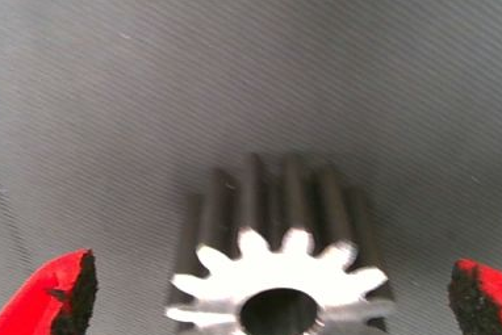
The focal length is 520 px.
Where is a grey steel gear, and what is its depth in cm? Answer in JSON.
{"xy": [281, 297], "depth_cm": 10.3}
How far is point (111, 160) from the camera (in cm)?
10.7
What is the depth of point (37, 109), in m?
0.102
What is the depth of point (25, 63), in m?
0.097
